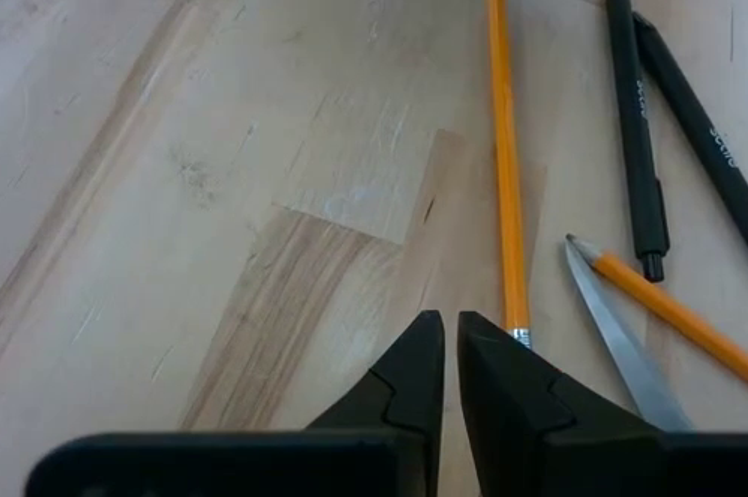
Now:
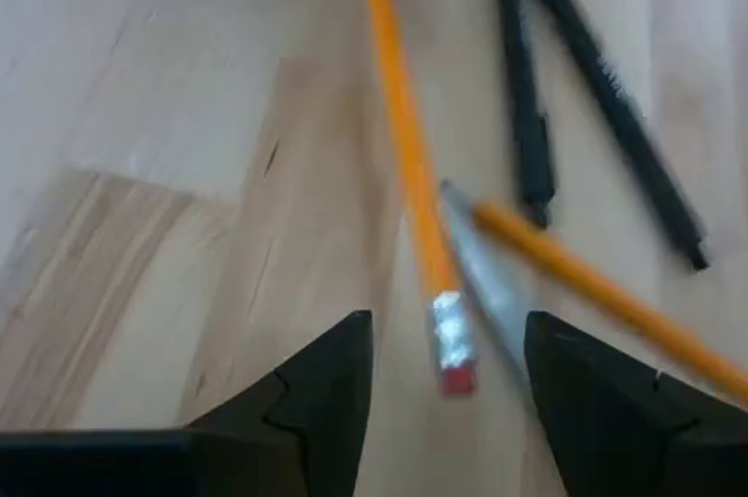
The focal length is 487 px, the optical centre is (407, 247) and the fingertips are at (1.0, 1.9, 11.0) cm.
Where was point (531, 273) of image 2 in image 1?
[646, 322]
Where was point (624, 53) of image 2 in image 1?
[730, 125]
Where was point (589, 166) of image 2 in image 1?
[701, 230]
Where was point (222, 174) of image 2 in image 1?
[391, 220]
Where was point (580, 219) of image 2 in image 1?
[693, 277]
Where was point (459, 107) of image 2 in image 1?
[581, 171]
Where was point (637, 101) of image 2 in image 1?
[743, 169]
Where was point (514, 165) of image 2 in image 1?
[630, 223]
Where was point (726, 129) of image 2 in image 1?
out of view
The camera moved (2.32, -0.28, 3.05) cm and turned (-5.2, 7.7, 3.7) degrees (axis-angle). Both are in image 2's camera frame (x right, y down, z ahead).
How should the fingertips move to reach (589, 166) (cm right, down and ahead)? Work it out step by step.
Same point in image 1: (701, 230)
Lens distortion: small, but the shift is too small to rely on once the turn is undone
Depth ~ 17.3 cm
Right of the camera = (x - centre x) * depth / focal length = (589 - 407) * 17.3 / 487 = 6.5 cm
Down from the camera = (y - centre y) * depth / focal length = (166 - 247) * 17.3 / 487 = -2.9 cm
From the fingertips = (right, down, depth) - fingertips = (6.5, -2.9, 17.3) - (1.0, 1.9, 11.0) = (5.5, -4.8, 6.3) cm
Between the fingers? no
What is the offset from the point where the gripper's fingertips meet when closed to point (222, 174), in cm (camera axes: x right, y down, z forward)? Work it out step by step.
Same point in image 1: (391, 220)
Lens distortion: small
With the camera's turn undone = (391, 220) rotated by (5.2, -7.7, -3.7) degrees = (321, 178)
Shift in x = 321 - 222 = 99 px
Pixels from centre = 321 - 407 = -86 px
Depth = (focal length * move right - pixels from centre * move ahead) / shift = (487 * 2.32 - (-86) * 3.05) / 99 = (1129.84 - (-262.3)) / 99 = 1392.14 / 99 = 14.1 cm
Right of the camera = (x - centre x) * depth / focal length = (222 - 407) * 14.1 / 487 = -5.4 cm
Down from the camera = (y - centre y) * depth / focal length = (174 - 247) * 14.1 / 487 = -2.1 cm
From the fingertips = (right, down, depth) - fingertips = (-5.4, -2.1, 14.1) - (1.0, 1.9, 11.0) = (-6.4, -4.0, 3.1) cm
Between the fingers? no
